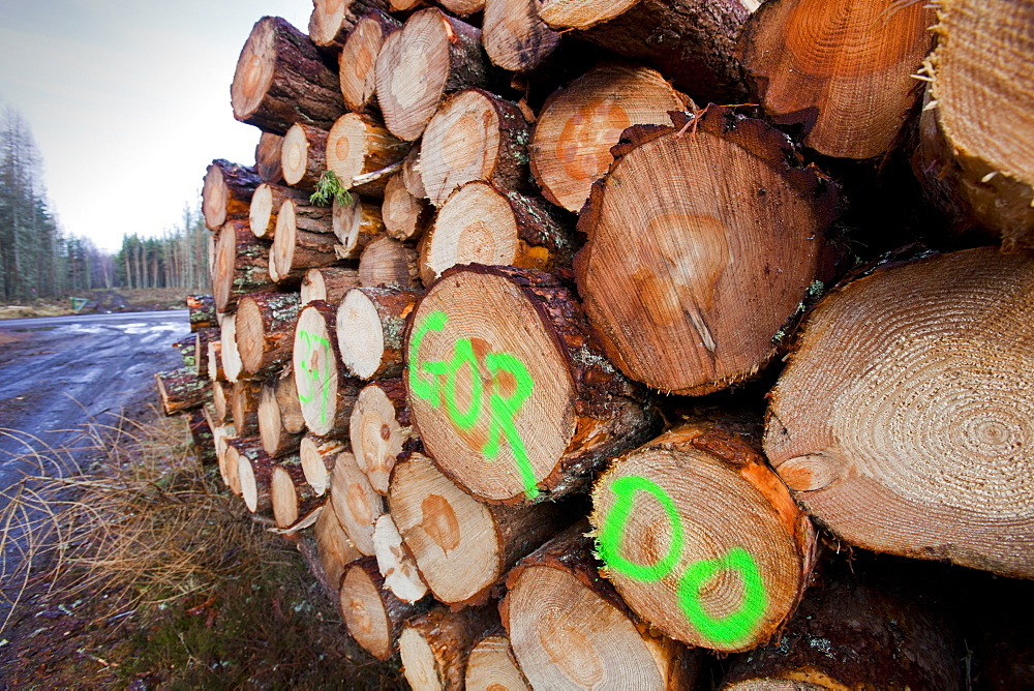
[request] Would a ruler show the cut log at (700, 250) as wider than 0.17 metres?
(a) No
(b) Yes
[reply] (b)
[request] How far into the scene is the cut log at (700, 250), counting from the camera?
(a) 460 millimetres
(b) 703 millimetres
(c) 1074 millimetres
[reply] (b)
